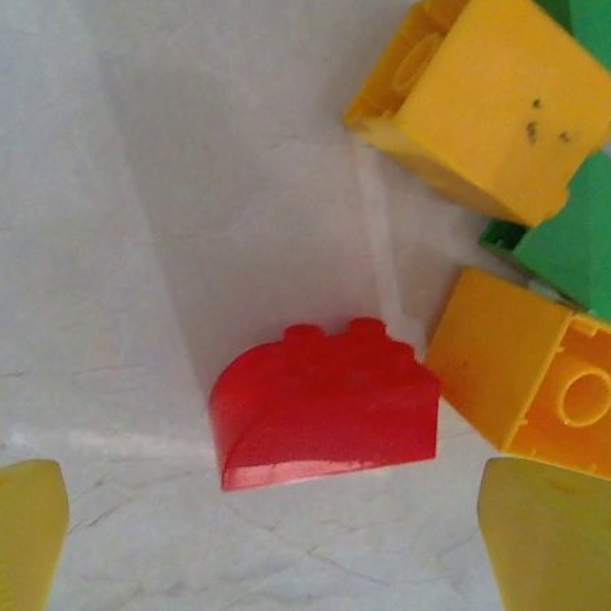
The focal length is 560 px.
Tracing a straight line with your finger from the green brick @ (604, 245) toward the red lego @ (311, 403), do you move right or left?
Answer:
left
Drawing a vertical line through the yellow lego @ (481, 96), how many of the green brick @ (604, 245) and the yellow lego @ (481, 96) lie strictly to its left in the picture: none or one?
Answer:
none
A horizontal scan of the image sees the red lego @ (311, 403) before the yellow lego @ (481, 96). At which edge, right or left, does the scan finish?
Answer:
right
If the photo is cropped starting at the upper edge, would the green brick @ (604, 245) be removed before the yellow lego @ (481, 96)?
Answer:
no
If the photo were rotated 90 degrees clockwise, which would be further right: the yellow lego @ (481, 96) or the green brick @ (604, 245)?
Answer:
the yellow lego
